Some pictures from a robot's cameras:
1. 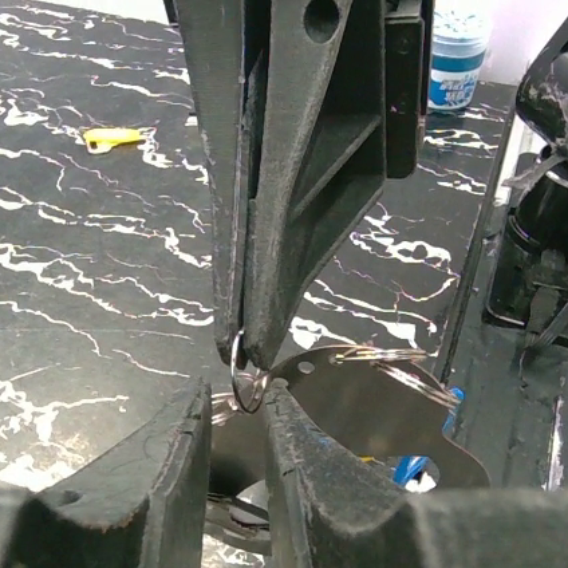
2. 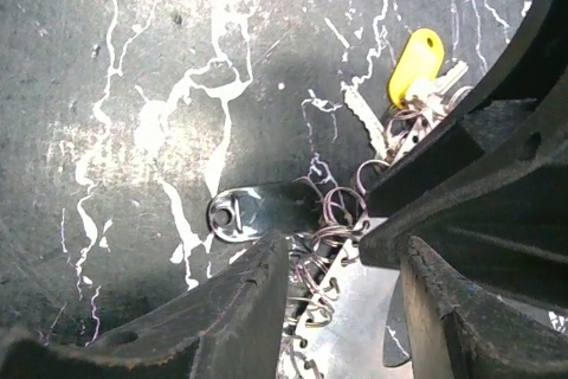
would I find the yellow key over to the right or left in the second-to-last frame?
left
